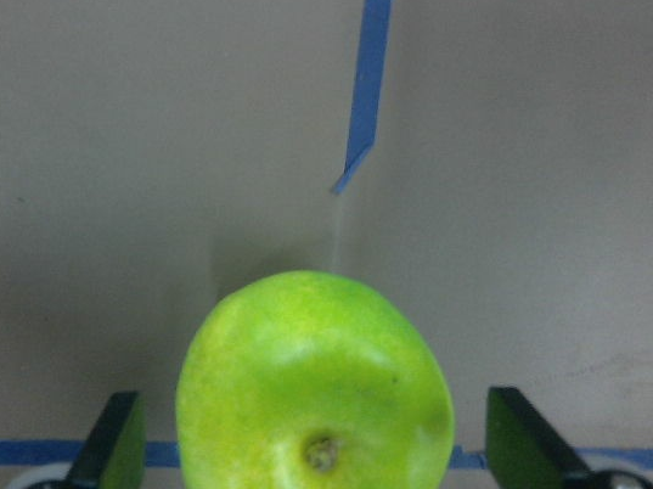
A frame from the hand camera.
Query: Do you know how far the fingertips are from the green apple? Use a full sentence.
Result: The green apple is located 1.3 centimetres from the end effector's fingertips.
